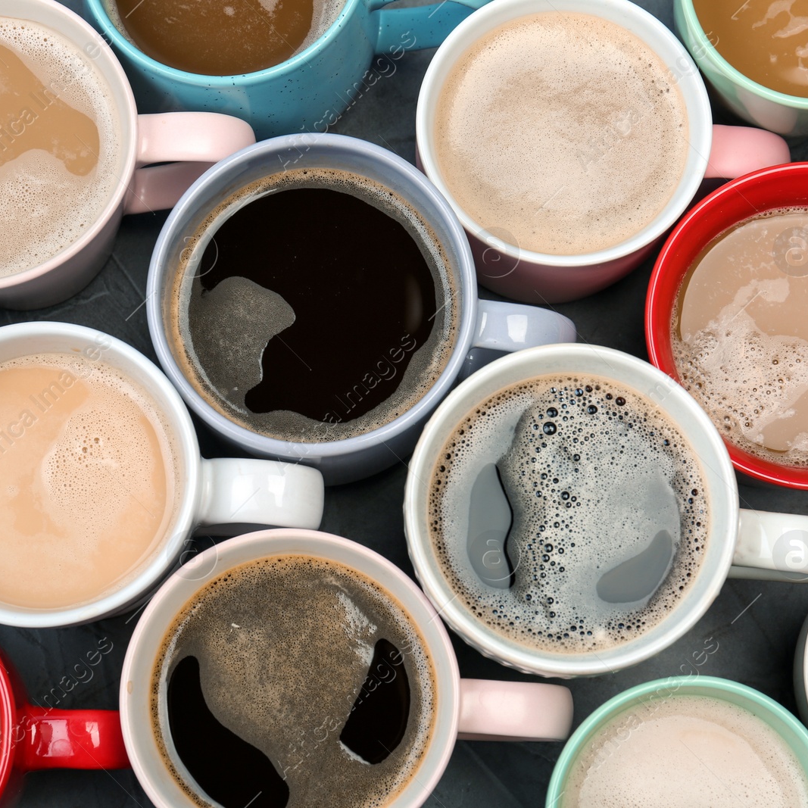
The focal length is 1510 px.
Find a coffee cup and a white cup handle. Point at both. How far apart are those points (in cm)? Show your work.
Coffee cup: at (91, 486), depth ≈ 41.8 cm
White cup handle: at (258, 496), depth ≈ 39.2 cm
Difference across the image ≈ 4.8 cm
Depth difference = 41.8 - 39.2 = 2.6 cm
Distance = √(difference across the image² + depth difference²) = √(4.8² + 2.6²) = 5.5 cm
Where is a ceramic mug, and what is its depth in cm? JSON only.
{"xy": [723, 515], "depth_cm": 39.5}
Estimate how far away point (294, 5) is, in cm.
45.9
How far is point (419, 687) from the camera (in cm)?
42.1
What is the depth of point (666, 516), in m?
0.417
